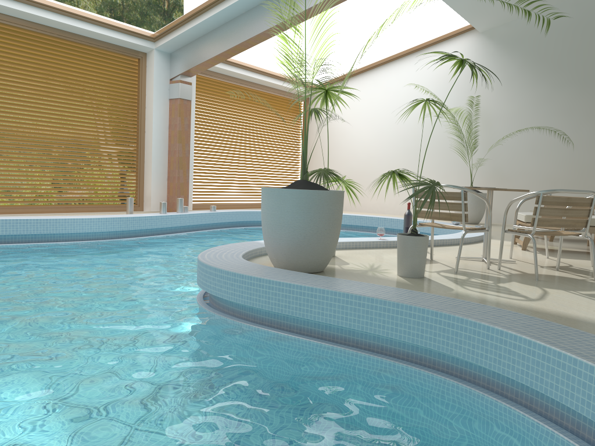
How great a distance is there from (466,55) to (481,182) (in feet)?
9.38

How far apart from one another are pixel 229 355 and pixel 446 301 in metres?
1.23

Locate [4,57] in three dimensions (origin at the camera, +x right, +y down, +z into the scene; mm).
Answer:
(-4529, -2559, 7977)

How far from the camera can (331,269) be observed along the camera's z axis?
4.22 meters

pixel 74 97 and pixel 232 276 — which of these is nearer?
pixel 232 276

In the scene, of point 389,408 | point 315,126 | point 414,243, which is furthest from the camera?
point 315,126

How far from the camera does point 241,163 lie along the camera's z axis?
40.9 ft

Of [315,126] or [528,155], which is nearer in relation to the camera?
[528,155]

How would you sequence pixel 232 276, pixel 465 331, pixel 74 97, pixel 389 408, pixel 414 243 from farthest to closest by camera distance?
pixel 74 97
pixel 414 243
pixel 232 276
pixel 465 331
pixel 389 408

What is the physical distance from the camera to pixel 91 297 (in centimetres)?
399

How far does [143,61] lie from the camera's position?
970cm

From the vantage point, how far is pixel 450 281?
3.87m

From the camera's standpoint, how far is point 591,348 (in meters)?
2.08

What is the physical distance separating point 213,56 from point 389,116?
5.09m

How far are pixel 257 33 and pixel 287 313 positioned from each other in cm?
660

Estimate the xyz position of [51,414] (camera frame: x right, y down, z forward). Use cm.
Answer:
(-97, 75, 203)

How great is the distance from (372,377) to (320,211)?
4.97 feet

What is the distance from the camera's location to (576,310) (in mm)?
3108

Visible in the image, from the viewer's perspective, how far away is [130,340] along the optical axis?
299 centimetres

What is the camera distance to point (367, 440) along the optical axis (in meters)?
1.93

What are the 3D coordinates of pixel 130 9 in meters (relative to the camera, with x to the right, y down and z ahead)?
(-6.23, -7.99, 19.23)

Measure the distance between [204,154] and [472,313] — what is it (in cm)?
958

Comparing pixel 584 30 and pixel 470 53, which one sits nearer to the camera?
pixel 584 30
